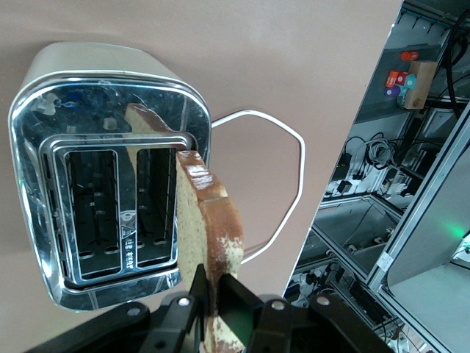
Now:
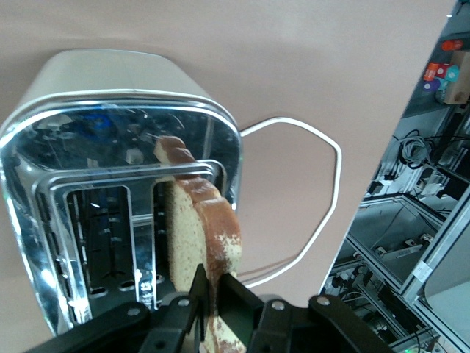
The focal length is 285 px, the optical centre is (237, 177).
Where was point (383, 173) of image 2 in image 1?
[352, 173]
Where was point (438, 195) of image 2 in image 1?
[401, 194]
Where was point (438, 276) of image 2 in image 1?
[399, 266]
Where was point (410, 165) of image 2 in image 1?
[376, 166]
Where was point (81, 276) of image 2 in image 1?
[74, 230]
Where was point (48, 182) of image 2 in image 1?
[50, 144]
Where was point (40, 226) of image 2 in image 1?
[42, 182]
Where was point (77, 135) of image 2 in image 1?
[77, 104]
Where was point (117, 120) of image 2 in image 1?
[110, 94]
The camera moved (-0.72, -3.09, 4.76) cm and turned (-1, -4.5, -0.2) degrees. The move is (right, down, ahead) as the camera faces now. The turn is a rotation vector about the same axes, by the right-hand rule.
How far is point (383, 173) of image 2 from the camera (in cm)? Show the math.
Match in image 1: (352, 173)
Lens distortion: small
Corrected for the turn = (352, 173) rotated by (1, 4.5, 0.2) degrees = (379, 168)
Disparity in y = 168 - 173 = -5 px, too small to triangulate
Estimated depth: about 169.4 cm
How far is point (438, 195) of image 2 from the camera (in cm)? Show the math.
Match in image 1: (401, 194)
Lens distortion: small
Corrected for the turn = (401, 194) rotated by (1, 4.5, 0.2) degrees = (432, 190)
Disparity in x = 432 - 438 = -6 px, too small to triangulate
Estimated depth: about 198.3 cm
